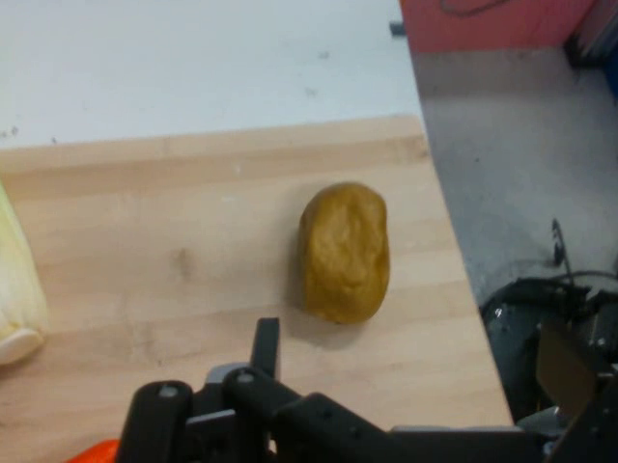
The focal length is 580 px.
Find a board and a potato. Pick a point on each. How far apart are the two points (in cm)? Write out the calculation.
Board: pixel (146, 259), depth ≈ 38.6 cm
Potato: pixel (346, 254), depth ≈ 35.2 cm
Gap in the image plane ≈ 13.0 cm
Depth gap = 38.6 − 35.2 = 3.4 cm
Distance = √(gap in the image plane² + depth gap²) = √(13.0² + 3.4²) = 13.4 cm
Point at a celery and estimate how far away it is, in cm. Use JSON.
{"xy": [14, 309], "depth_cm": 32.6}
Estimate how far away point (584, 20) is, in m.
1.14
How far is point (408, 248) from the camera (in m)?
0.41
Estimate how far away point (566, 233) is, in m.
1.03
